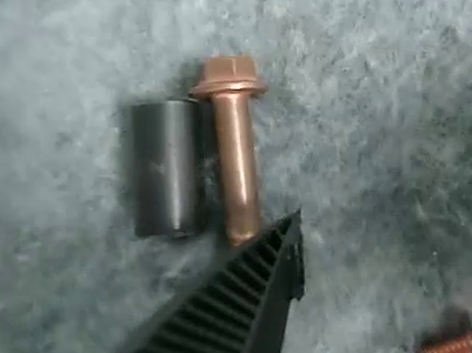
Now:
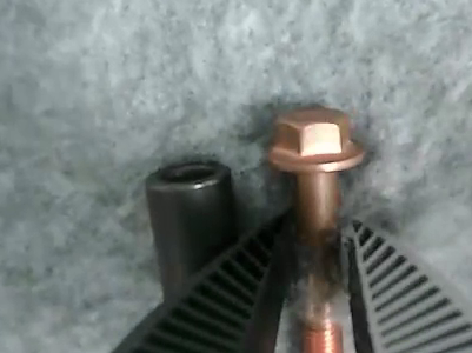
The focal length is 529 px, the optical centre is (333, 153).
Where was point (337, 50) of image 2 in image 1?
[263, 26]
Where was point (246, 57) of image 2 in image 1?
[194, 28]
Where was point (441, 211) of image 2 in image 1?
[341, 157]
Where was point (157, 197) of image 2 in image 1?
moved
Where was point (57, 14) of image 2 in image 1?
out of view
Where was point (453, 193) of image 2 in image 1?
[351, 142]
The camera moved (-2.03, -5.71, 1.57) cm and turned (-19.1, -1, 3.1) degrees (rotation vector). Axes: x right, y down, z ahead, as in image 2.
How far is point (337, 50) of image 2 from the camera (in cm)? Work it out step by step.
In image 1: (263, 26)
Lens distortion: small
With the camera's turn undone = (263, 26) rotated by (19.1, 1, -3.1) degrees = (249, -180)
Shift in y = -180 - 50 = -230 px
Pixels from centre = -180 - 153 = -333 px
Depth = (focal length × move down - pixels from centre × move ahead) / shift = (529 × (-5.71) - (-333) × 1.57) / (-230) = (-3020.59 - (-522.81)) / (-230) = -2497.78 / (-230) = 10.9 cm
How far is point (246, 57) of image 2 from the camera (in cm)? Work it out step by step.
In image 1: (194, 28)
Lens distortion: small
With the camera's turn undone = (194, 28) rotated by (19.1, 1, -3.1) degrees = (171, -172)
Shift in y = -172 - 57 = -229 px
Pixels from centre = -172 - 153 = -325 px
Depth = (focal length × move down - pixels from centre × move ahead) / shift = (529 × (-5.71) - (-325) × 1.57) / (-229) = (-3020.59 - (-510.25)) / (-229) = -2510.34 / (-229) = 11.0 cm
